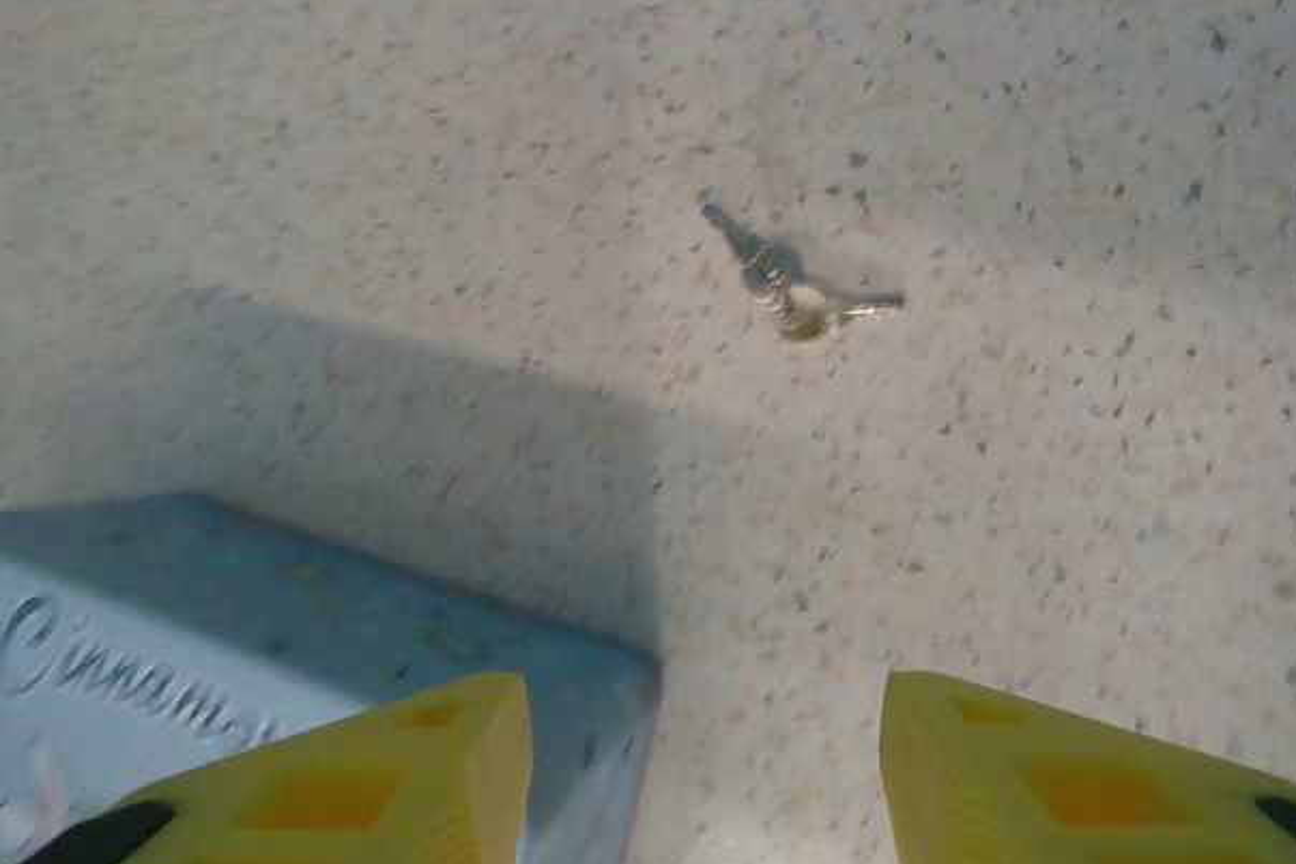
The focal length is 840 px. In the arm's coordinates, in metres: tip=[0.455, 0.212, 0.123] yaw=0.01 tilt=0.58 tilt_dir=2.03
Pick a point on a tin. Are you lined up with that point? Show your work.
Tin: pixel (323, 617)
Where the gripper would land: (829, 569)
Offset right in the picture: about -0.102 m
Offset up in the picture: about -0.007 m
Picture right, in the arm's axes = (cos(yaw), sin(yaw)) = (cos(0.01), sin(0.01)) = (1.000, 0.010)
Picture up, in the arm's axes = (-sin(yaw), cos(yaw)) = (-0.010, 1.000)
Move = offset right * picture right + offset up * picture up = -0.102 * (1.000, 0.010) + (-0.007) * (-0.010, 1.000) = (-0.102, -0.008) m
Target = tip + move = (0.455, 0.212) + (-0.102, -0.008) = (0.353, 0.204) m
Length of the move = sqrt((-0.102)^2 + (-0.008)^2) = 0.102 m
Lined up (within 0.02 m)? 0.102 >= 0.02, so no
